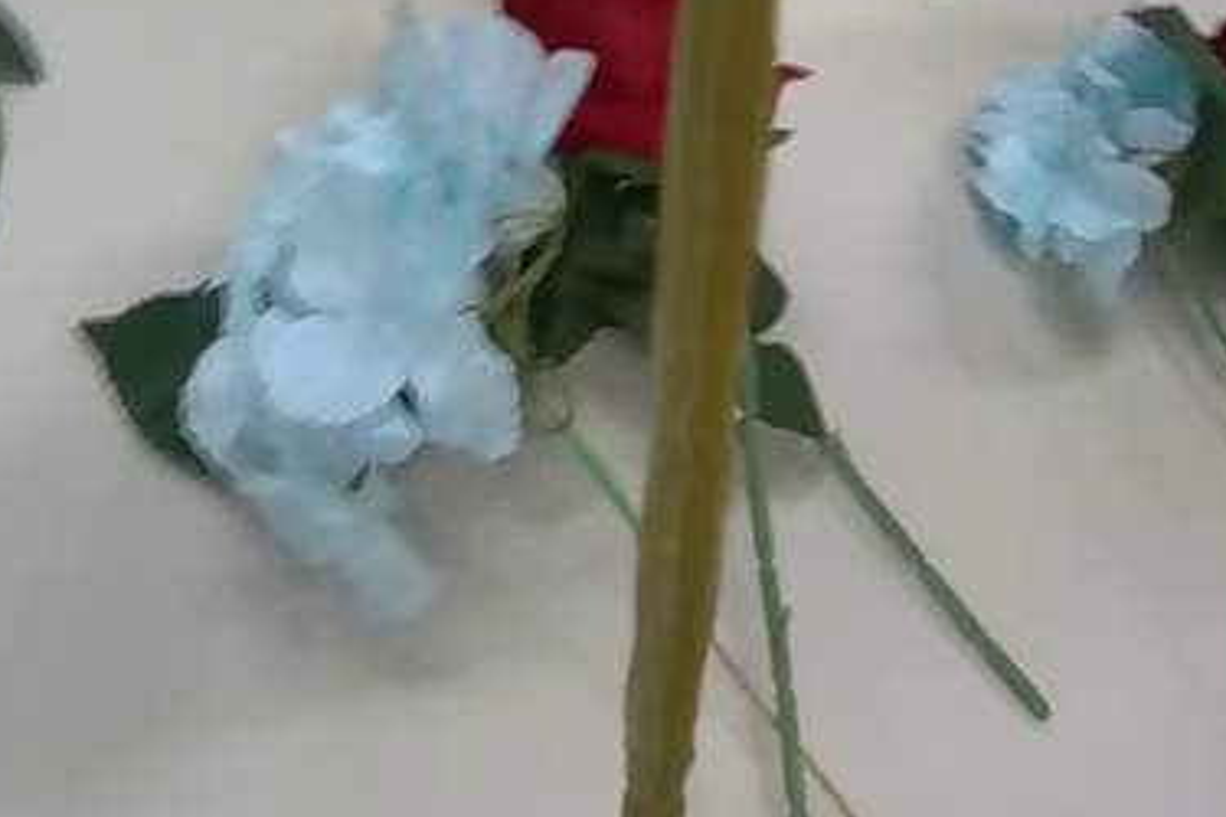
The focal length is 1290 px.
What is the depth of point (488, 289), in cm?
35.6
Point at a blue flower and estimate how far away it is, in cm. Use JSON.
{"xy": [348, 305], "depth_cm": 30.0}
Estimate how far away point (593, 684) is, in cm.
36.5
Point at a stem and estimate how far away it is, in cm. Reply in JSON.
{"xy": [828, 449], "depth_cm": 44.2}
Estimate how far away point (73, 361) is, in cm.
34.9
